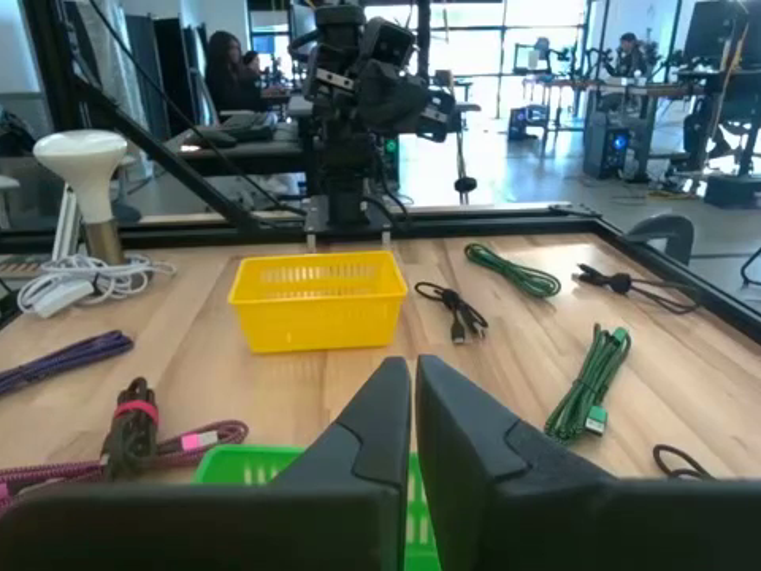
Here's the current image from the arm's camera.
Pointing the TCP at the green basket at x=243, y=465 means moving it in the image down.
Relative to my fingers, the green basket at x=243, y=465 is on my left.
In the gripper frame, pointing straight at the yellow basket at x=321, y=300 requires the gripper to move down.
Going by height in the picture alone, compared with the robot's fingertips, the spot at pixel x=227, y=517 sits lower.
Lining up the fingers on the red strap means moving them 160 millimeters to the left and 134 millimeters down.
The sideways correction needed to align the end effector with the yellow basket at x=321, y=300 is 47 millimeters to the left.
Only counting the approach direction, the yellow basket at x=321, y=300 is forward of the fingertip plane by 302 millimeters.
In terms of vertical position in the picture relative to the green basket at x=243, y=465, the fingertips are further up.
